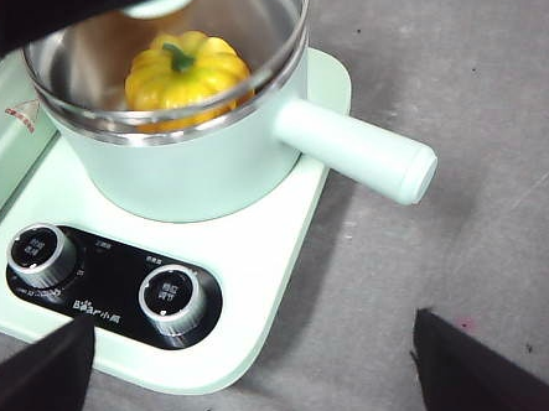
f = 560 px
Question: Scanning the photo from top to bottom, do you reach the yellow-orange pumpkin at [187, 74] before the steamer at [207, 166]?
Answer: Yes.

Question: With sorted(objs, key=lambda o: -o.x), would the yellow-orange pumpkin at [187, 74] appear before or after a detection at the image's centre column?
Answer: After.

